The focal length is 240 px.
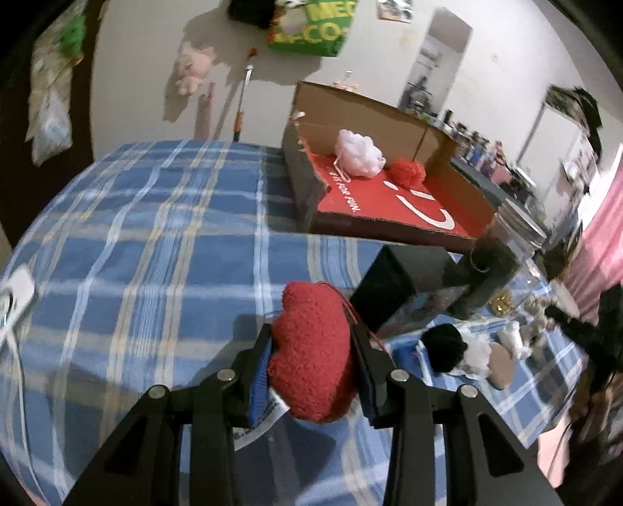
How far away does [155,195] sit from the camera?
8.69 inches

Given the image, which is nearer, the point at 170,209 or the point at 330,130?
the point at 170,209

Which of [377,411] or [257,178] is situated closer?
[377,411]

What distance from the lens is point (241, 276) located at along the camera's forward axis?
0.180 meters

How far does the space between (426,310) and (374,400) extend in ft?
0.359

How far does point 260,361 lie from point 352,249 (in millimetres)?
164

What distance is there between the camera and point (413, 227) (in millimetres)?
237

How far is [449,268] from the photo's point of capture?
0.154 m

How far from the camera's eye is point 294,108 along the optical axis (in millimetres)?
332

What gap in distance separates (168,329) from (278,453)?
10.3cm

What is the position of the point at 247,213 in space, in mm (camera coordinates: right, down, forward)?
(-67, -58, 237)

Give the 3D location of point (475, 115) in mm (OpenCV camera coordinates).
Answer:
(1100, -1044, 1065)

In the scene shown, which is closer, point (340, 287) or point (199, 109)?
point (340, 287)

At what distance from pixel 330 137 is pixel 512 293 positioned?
393 millimetres

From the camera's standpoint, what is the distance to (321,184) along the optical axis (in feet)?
0.646

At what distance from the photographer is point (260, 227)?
226mm

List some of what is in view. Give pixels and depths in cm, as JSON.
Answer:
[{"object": "red liner", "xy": [390, 202], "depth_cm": 34.6}, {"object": "red fuzzy plush", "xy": [311, 350], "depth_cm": 9.2}, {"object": "brown disc", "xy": [502, 366], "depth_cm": 17.2}, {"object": "white pouf", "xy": [358, 153], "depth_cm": 34.2}, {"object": "black box", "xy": [404, 284], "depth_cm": 13.4}, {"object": "black-and-white soft toy", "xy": [455, 346], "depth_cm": 15.1}]

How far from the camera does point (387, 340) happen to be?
0.557ft
